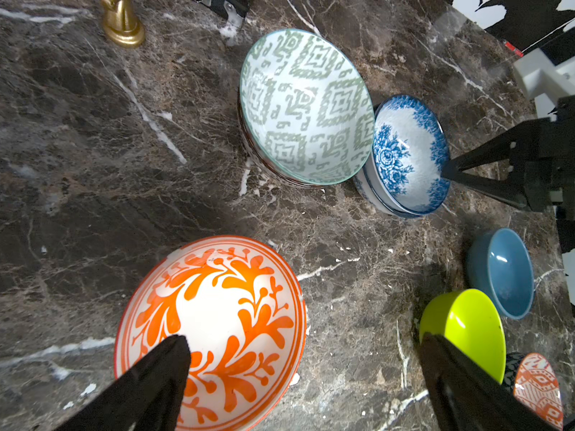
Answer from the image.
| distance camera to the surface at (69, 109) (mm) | 192 |
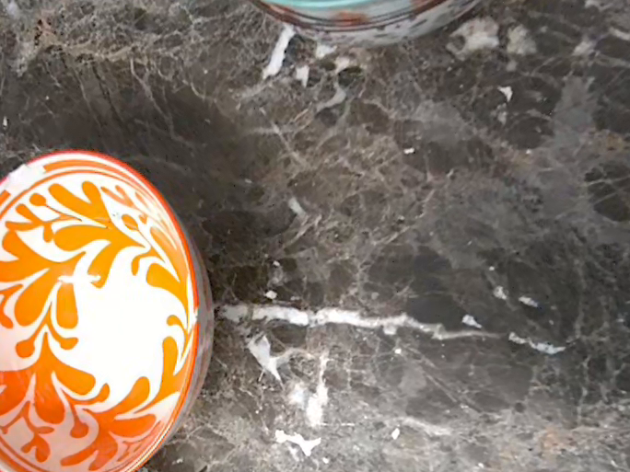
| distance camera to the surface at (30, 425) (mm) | 221 |
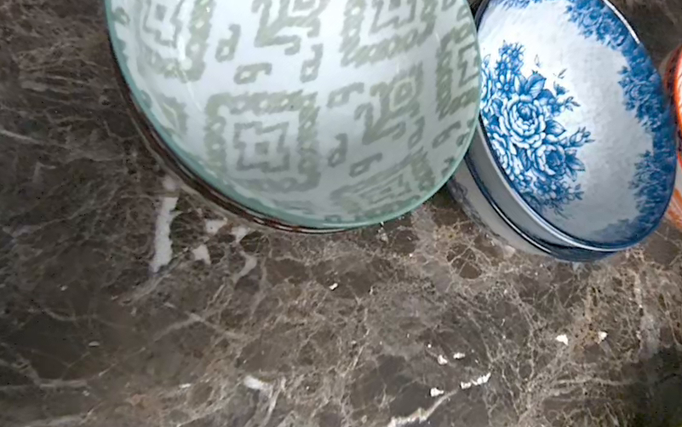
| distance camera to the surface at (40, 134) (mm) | 212 |
